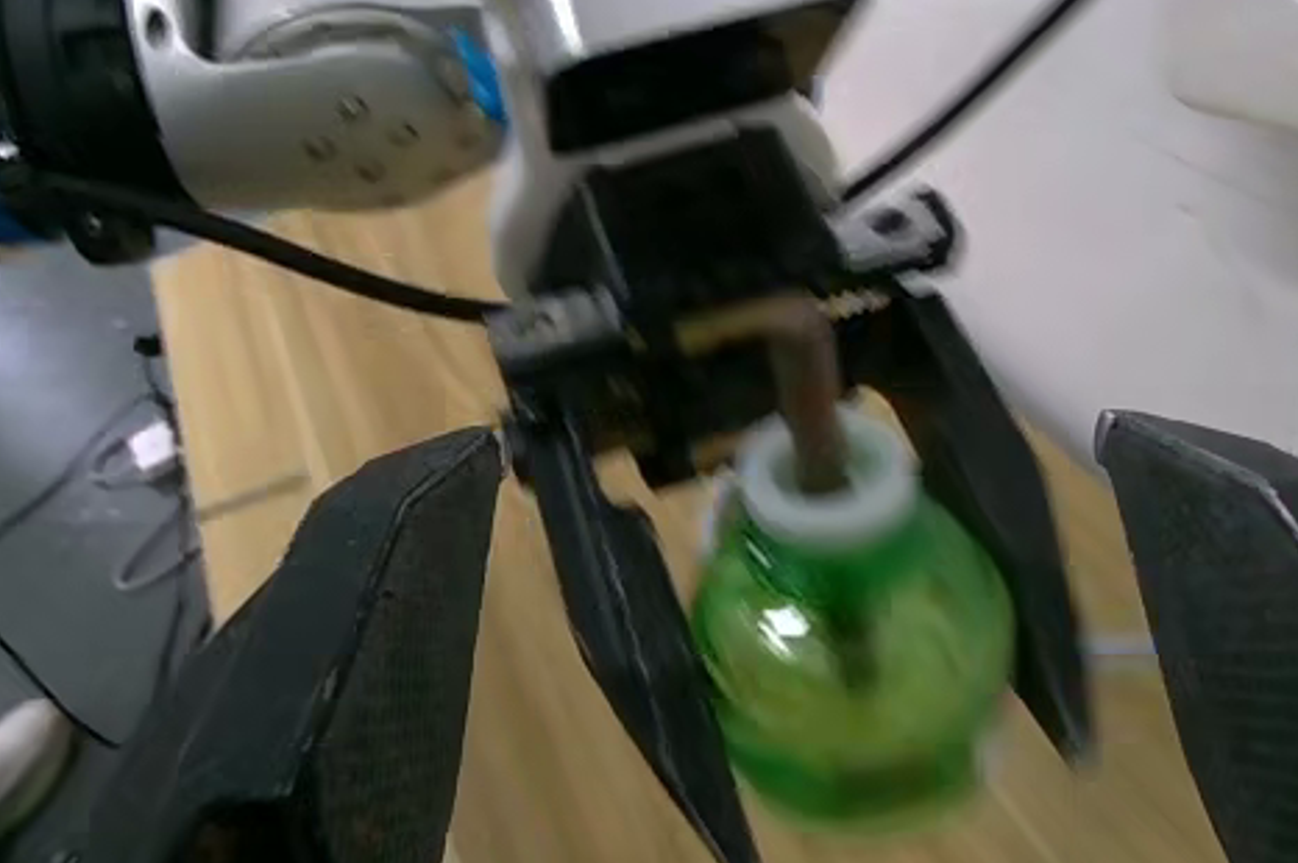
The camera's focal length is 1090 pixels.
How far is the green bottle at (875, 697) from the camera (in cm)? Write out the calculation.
Actual size ≈ 4.6 cm
Endpoints: (817, 497), (912, 823)
Apparent size = √((912 − 817)² + (823 − 497)²) = 340 px
Distance = focal length × actual size ÷ apparent size = 1090 × 4.6 ÷ 340 = 14.7 cm
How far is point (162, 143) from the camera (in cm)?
21.6
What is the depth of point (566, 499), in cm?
16.8
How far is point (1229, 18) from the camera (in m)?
0.212
